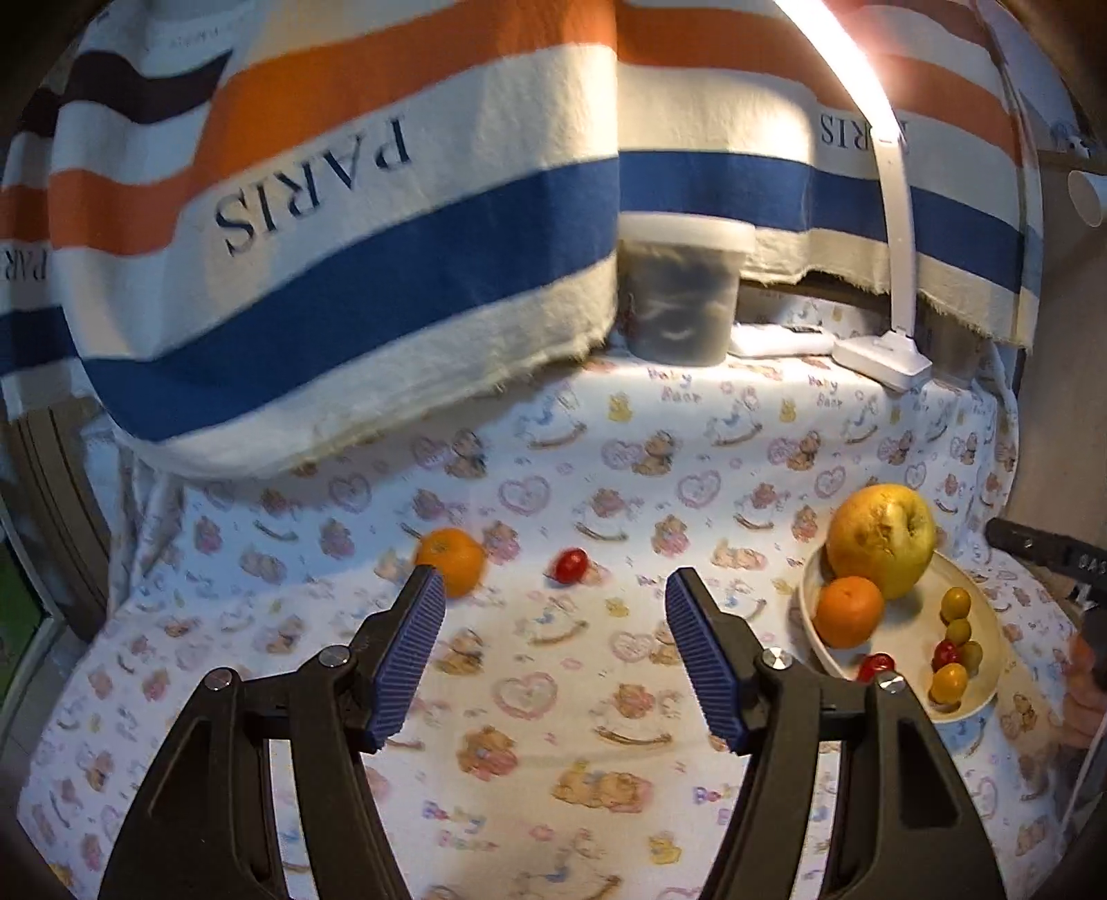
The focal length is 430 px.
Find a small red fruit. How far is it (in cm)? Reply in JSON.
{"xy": [571, 565], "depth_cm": 29.7}
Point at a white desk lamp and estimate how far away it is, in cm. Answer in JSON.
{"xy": [883, 357], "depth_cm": 28.2}
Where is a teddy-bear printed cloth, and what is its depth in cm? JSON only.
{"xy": [554, 762], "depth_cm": 17.8}
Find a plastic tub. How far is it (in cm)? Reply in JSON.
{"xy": [682, 291], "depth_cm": 26.3}
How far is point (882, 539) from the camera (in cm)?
21.9
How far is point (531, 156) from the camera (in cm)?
18.3
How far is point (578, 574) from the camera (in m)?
0.30
